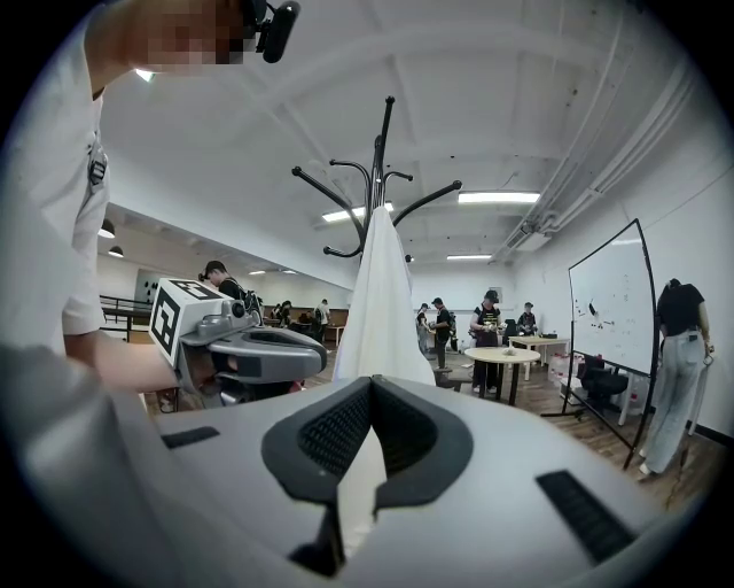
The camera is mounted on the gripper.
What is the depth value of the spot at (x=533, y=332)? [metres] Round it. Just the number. 3.16
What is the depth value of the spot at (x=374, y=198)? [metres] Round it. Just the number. 0.40
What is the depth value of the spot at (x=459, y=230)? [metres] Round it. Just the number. 4.15
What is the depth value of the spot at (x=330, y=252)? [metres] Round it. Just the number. 0.43
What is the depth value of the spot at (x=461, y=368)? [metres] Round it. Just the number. 3.68
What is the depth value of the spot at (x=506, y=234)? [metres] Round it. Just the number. 3.87
